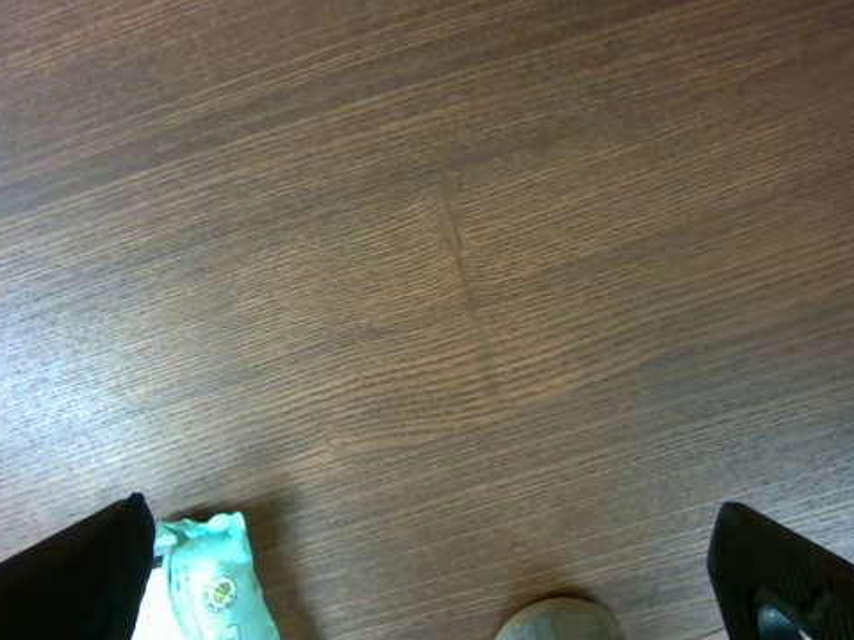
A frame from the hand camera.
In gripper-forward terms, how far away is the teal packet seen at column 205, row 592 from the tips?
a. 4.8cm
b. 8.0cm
b

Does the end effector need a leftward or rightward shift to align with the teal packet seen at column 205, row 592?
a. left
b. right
a

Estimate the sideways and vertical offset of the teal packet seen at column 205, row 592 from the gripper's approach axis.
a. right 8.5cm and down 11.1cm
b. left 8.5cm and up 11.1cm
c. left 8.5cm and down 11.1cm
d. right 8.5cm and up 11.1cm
c

